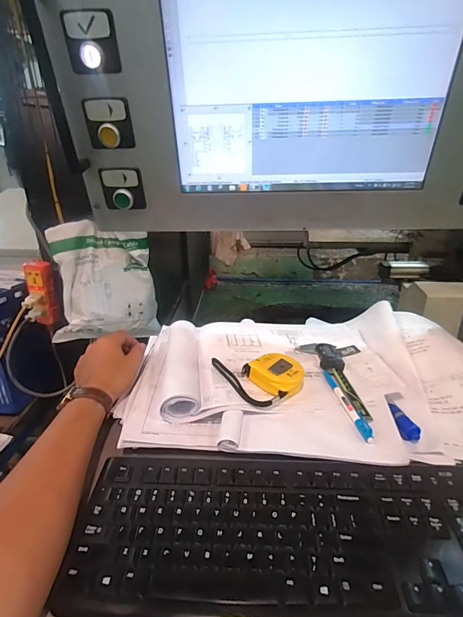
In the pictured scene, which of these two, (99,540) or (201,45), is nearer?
(99,540)

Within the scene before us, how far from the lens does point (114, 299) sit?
0.775 m

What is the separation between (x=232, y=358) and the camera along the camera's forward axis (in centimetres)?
54.7

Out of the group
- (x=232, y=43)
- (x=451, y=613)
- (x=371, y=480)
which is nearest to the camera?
(x=451, y=613)

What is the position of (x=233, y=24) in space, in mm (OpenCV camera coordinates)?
(3, -324, 406)

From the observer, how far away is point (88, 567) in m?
0.320

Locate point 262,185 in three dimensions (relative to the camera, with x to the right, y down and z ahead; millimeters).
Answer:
(45, -177, 511)

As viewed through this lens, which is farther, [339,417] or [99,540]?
[339,417]

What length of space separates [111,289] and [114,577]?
560mm

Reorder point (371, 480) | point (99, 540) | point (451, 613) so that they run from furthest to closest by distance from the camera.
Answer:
point (371, 480) > point (99, 540) > point (451, 613)

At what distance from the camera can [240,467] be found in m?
0.398

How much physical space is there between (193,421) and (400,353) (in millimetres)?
348

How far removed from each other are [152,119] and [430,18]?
339 millimetres

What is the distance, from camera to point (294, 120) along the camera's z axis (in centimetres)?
45.9

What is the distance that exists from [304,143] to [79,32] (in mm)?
295

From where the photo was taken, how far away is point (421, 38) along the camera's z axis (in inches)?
16.09

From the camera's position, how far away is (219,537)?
335mm

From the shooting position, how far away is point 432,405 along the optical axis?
1.628 ft

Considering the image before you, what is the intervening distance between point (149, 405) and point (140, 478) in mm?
109

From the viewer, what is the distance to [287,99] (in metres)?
0.451

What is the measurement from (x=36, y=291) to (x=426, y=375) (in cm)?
85.9

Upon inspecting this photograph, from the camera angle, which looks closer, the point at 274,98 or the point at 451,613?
the point at 451,613

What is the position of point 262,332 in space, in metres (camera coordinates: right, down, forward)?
(0.055, 0.042, 0.629)
